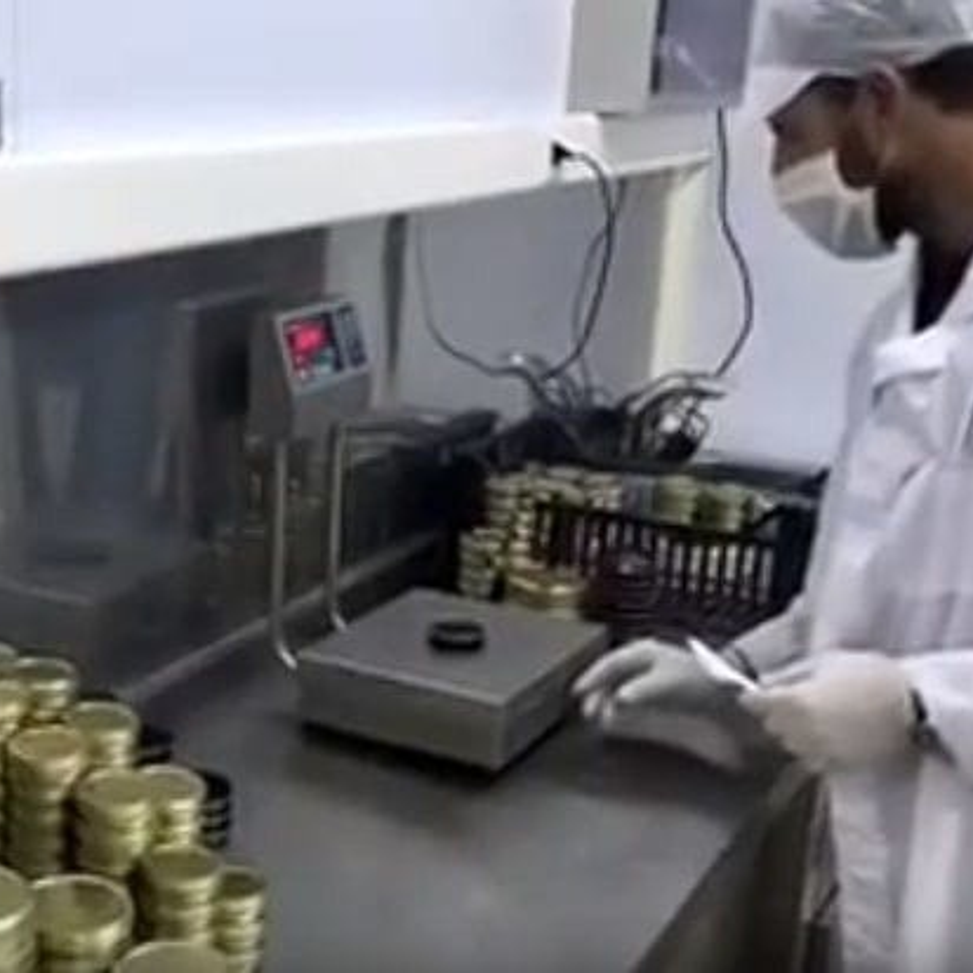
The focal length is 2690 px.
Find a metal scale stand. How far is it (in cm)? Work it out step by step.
Pixel: (415, 632)
Endpoints: (260, 331), (495, 769)
Apparent size = √((495 − 260)² + (769 − 331)²) = 497 px
True size ≈ 52.2 cm
Depth = focal length × true size / apparent size = 2690 × 52.2 / 497 = 282.5 cm
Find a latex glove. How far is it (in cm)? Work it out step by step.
Pixel: (839, 712)
Endpoints: (750, 712), (912, 707)
Apparent size = √((912 − 750)² + (712 − 707)²) = 162 px
True size ≈ 16.5 cm
Depth = focal length × true size / apparent size = 2690 × 16.5 / 162 = 274.0 cm
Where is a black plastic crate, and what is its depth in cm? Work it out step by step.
Pixel: (679, 568)
Endpoints: (538, 557), (804, 576)
Apparent size = √((804 − 538)² + (576 − 557)²) = 267 px
True size ≈ 32.2 cm
Depth = focal length × true size / apparent size = 2690 × 32.2 / 267 = 324.4 cm
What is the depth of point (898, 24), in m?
2.849
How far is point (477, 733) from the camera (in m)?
2.698
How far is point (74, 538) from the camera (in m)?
2.771
